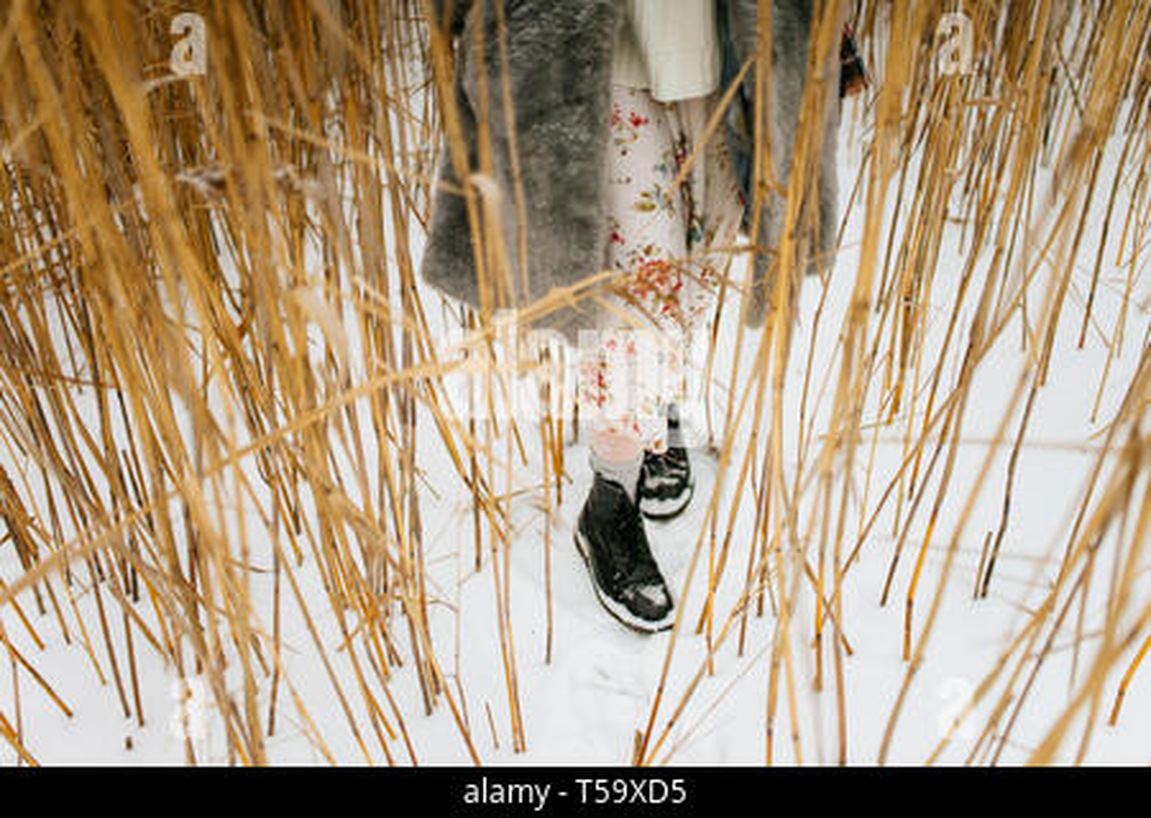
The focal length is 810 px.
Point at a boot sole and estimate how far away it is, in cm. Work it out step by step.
Position in the image: (617, 607)
Endpoints: (574, 532), (653, 632)
Apparent size = √((653 − 574)² + (632 − 532)²) = 127 px
Actual size ≈ 18.8 cm
Depth = focal length × actual size ÷ apparent size = 810 × 18.8 ÷ 127 = 119.9 cm
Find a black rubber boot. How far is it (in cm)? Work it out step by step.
Position in the image: (622, 558)
Endpoints: (594, 479), (650, 632)
Apparent size = √((650 − 594)² + (632 − 479)²) = 163 px
Actual size ≈ 25.3 cm
Depth = focal length × actual size ÷ apparent size = 810 × 25.3 ÷ 163 = 125.7 cm
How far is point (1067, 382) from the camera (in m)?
1.432
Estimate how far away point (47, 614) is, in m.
1.153
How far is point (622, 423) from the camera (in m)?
1.261
